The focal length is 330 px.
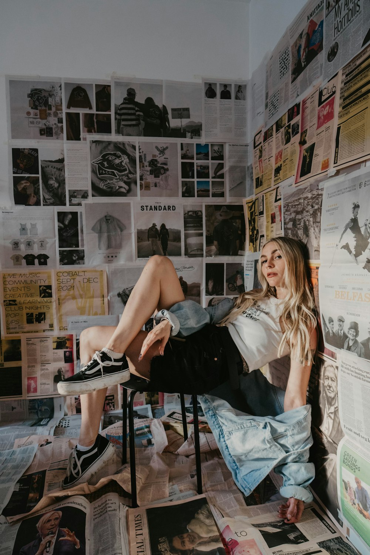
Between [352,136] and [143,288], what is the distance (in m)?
0.82

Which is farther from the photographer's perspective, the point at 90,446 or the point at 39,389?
the point at 39,389

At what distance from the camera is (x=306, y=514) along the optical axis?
106 centimetres

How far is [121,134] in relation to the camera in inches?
67.6

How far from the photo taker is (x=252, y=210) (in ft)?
5.76

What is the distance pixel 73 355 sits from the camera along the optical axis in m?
1.75

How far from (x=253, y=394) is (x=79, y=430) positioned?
33.5 inches

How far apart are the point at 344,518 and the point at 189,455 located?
0.61 metres

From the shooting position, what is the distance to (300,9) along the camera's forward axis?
1.24 meters

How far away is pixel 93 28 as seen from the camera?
1663mm

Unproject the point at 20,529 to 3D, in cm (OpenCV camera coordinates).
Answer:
(-50, 76, 101)

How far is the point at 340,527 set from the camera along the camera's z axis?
100 centimetres

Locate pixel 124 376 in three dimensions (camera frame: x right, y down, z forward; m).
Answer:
(-0.21, 0.34, 1.15)

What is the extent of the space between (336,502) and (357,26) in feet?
4.53

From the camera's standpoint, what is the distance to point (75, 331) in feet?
5.75

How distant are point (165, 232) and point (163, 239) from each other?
0.04 meters

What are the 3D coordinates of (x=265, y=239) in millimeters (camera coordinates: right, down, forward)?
(389, -181, 1609)

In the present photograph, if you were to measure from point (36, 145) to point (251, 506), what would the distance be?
5.90ft

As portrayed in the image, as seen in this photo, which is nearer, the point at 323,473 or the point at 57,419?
the point at 323,473

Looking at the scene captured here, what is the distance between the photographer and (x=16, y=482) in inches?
48.9
